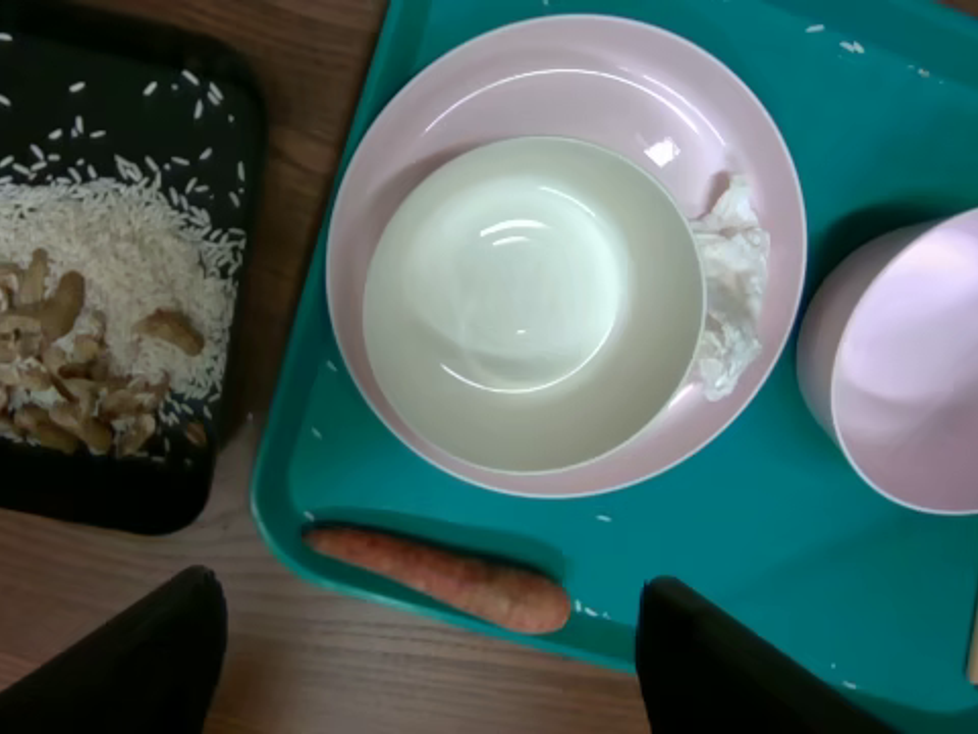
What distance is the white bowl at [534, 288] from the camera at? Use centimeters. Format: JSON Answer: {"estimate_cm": 27}
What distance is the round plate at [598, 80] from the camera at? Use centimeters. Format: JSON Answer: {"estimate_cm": 25}
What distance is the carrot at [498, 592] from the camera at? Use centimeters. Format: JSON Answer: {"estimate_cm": 29}
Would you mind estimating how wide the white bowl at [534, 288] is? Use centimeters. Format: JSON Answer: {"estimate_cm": 12}
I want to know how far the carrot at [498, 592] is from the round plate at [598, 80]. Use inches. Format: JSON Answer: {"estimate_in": 8}
